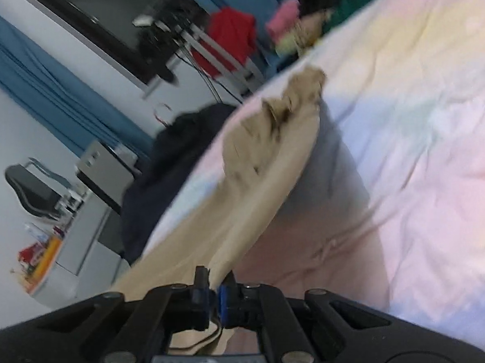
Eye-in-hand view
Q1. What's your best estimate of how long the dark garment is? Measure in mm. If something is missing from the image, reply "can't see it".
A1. Approx. 468 millimetres

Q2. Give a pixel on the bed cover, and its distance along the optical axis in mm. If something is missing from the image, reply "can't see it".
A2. (430, 160), 298 millimetres

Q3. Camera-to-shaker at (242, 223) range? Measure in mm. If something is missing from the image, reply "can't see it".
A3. can't see it

